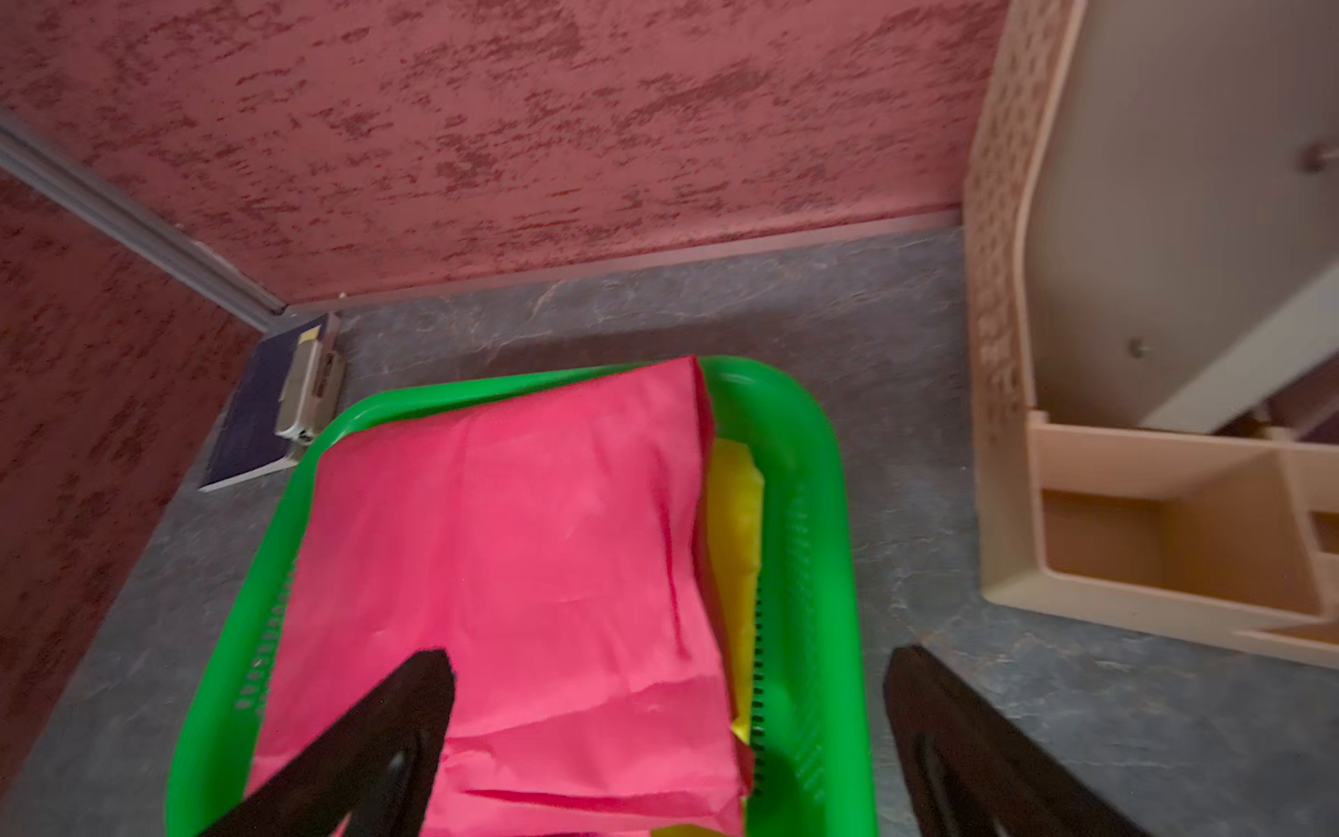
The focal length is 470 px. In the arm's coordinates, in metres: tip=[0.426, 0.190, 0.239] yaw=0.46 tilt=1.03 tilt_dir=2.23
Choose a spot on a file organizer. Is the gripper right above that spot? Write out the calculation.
File organizer: pixel (1008, 289)
Going straight down, the gripper lands at: (778, 699)
Offset right in the image ≈ 0.152 m
Offset up in the image ≈ 0.178 m
Image right, in the arm's axes = (cos(yaw), sin(yaw)) = (cos(0.46), sin(0.46)) = (0.896, 0.444)
Image up, in the arm's axes = (-sin(yaw), cos(yaw)) = (-0.444, 0.896)
Move = offset right · image right + offset up · image up = 0.152 · (0.896, 0.444) + 0.178 · (-0.444, 0.896) = (0.057, 0.227) m
Target = tip + move = (0.426, 0.190) + (0.057, 0.227) = (0.483, 0.417) m
Distance to move = √(0.057² + 0.227²) = 0.234 m
Lined up (within 0.02 m)? 0.234 ≥ 0.02, so no
